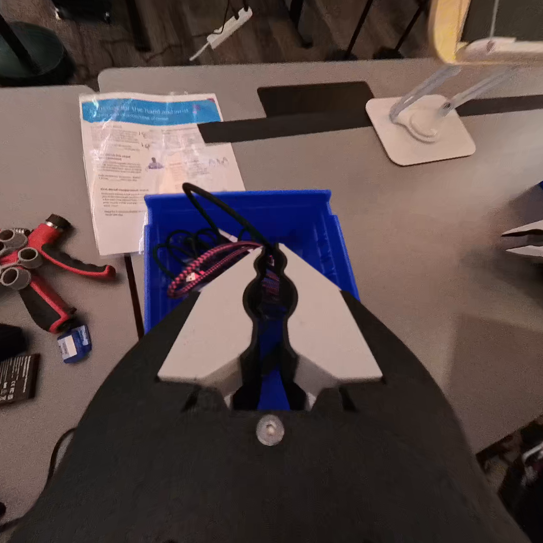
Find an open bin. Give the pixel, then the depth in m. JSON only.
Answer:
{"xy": [297, 211], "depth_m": 0.305}

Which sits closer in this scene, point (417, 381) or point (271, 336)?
point (417, 381)

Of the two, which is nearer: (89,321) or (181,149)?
(89,321)

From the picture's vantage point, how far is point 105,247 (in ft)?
0.993

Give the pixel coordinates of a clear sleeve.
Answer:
(146, 164)

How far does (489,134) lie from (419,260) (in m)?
0.405

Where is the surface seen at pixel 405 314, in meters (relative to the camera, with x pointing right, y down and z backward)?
(0.214, 0.069, -0.364)

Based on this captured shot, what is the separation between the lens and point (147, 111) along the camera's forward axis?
15.06 inches

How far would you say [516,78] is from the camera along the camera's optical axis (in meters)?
0.608

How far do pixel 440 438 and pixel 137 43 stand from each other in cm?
193.8

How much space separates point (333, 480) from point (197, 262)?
155mm

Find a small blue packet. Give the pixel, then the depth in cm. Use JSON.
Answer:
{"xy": [75, 345], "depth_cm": 28.4}

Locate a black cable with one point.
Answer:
[205, 211]

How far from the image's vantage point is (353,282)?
0.250m

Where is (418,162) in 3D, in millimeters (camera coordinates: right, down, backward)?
(294, -219, -457)

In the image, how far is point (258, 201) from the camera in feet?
0.903

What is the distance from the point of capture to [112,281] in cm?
32.0

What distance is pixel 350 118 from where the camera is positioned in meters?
0.465

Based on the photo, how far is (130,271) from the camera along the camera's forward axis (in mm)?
328

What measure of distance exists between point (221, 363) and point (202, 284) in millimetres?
129

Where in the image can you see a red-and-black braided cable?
(205, 270)

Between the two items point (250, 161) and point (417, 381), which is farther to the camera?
point (250, 161)

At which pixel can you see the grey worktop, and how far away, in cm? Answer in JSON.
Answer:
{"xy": [381, 235], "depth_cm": 39.8}
